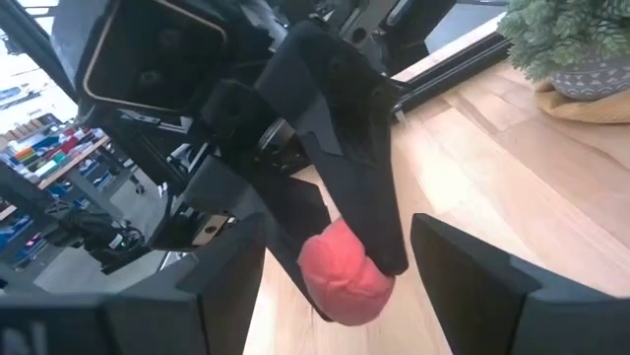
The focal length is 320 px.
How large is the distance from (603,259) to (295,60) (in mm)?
242

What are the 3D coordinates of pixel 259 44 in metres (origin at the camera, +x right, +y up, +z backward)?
(-0.022, 0.054, -0.132)

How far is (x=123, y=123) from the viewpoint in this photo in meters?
0.52

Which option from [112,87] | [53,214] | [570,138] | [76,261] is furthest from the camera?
[76,261]

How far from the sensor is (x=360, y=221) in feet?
0.32

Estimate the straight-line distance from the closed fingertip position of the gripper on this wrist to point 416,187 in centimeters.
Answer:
28.0

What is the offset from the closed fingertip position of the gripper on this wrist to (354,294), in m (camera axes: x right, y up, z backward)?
(0.001, -0.015, 0.019)

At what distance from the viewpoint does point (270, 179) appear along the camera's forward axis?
0.450ft

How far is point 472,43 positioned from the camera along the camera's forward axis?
21.15 inches

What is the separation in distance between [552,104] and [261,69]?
328 mm

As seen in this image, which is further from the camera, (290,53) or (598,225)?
(598,225)

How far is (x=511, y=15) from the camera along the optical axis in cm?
30.2

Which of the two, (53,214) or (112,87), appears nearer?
(112,87)

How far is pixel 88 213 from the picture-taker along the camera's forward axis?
696 millimetres

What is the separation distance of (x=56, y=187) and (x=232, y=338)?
166.83 inches

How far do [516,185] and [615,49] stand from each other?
12.7cm

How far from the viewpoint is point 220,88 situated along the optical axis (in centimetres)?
13.3

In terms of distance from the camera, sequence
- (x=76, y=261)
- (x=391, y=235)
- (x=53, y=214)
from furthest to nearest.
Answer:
(x=76, y=261) > (x=53, y=214) > (x=391, y=235)

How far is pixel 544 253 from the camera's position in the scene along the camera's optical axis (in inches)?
9.13

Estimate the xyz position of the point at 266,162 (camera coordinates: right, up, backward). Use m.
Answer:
(-0.021, 0.006, -0.144)

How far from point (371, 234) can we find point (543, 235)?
22.1 cm

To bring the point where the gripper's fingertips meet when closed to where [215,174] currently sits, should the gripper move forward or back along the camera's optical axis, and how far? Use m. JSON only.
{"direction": "forward", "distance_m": 0.025}

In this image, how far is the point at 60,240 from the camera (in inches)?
25.69

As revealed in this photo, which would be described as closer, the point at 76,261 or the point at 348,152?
the point at 348,152

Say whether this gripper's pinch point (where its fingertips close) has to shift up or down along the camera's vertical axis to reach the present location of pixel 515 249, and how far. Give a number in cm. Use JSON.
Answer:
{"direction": "down", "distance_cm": 4.0}

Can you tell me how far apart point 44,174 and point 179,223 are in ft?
13.01

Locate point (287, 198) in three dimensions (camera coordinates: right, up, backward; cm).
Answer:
(-1.1, -1.0, -13.4)
